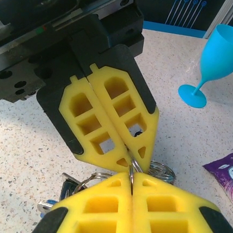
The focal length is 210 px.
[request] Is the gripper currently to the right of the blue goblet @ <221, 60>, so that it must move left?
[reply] no
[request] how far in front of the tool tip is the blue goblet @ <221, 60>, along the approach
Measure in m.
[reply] about 0.317 m
